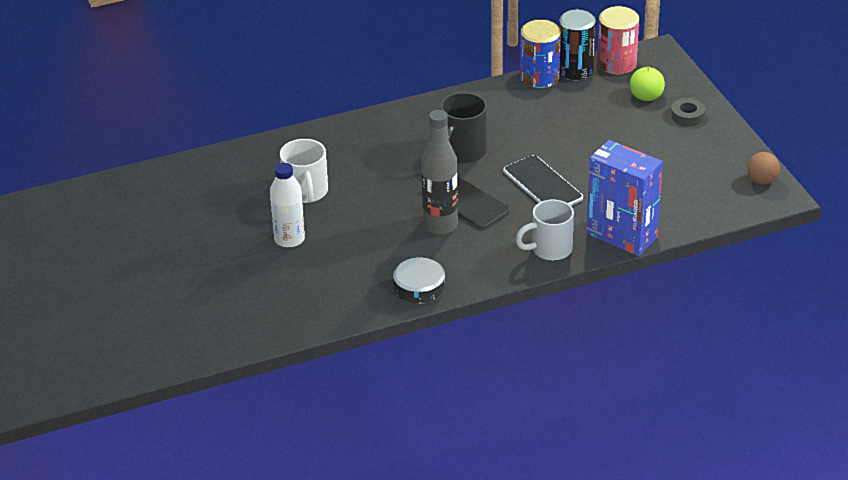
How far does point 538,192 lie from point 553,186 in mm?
32

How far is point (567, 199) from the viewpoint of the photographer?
3.430 metres

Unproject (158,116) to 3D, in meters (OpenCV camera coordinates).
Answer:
(-0.699, -0.325, 5.197)

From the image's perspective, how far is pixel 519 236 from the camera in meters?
3.286

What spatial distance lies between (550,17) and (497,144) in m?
2.014

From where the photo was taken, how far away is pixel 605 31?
3.675m

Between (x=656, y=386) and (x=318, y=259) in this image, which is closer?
(x=318, y=259)

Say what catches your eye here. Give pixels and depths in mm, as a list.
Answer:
- can [577, 45]: 3659 mm

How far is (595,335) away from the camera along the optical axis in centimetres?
451.1

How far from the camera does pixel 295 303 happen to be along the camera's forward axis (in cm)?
324.8

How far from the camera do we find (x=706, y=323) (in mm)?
4535

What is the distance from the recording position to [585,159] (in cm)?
353.0

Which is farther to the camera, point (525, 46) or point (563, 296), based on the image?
point (563, 296)

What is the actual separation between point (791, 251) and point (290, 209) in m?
1.798

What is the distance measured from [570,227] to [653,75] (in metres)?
0.473

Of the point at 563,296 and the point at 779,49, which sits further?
the point at 779,49

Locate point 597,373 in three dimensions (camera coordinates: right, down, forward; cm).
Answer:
(38.8, 29.9, 441.5)

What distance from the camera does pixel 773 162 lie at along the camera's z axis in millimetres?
3430
